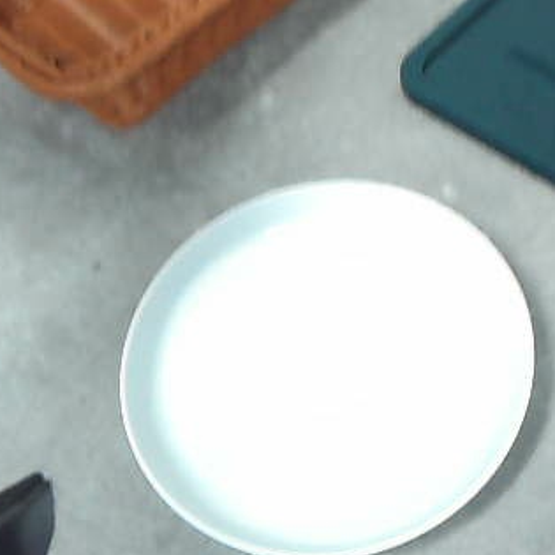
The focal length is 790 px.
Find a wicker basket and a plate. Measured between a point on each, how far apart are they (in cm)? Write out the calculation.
Wicker basket: at (106, 30), depth ≈ 50.3 cm
Plate: at (330, 362), depth ≈ 36.8 cm
Offset in the image plane ≈ 24.4 cm
Depth offset = 50.3 - 36.8 = 13.5 cm
Straight-line distance = √(offset in the image plane² + depth offset²) = √(24.4² + 13.5²) = 27.9 cm
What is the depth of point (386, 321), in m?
0.374
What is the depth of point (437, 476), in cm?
33.2
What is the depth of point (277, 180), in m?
0.431
